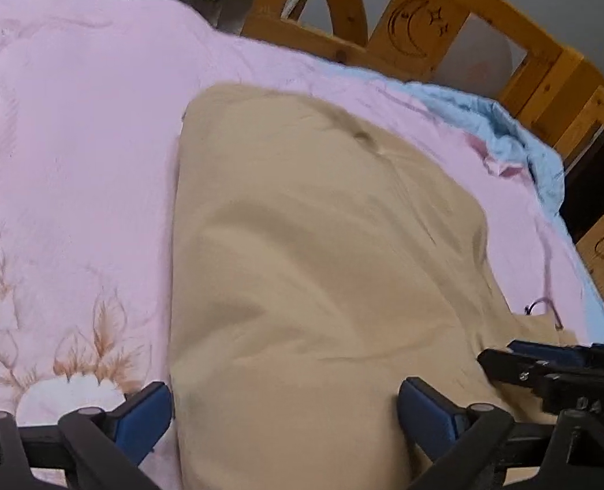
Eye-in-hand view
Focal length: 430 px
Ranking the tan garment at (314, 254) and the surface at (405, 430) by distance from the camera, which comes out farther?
tan garment at (314, 254)
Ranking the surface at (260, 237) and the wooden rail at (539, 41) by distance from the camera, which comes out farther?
wooden rail at (539, 41)
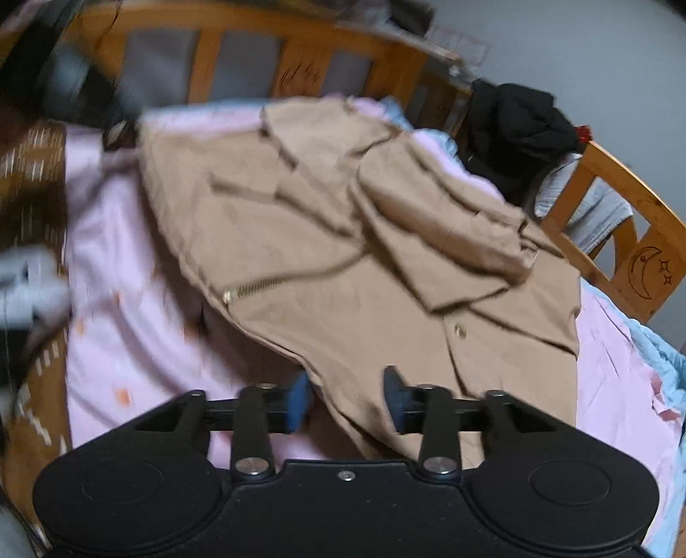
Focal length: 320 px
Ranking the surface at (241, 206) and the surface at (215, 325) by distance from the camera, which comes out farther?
surface at (241, 206)
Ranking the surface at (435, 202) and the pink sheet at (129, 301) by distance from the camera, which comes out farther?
surface at (435, 202)
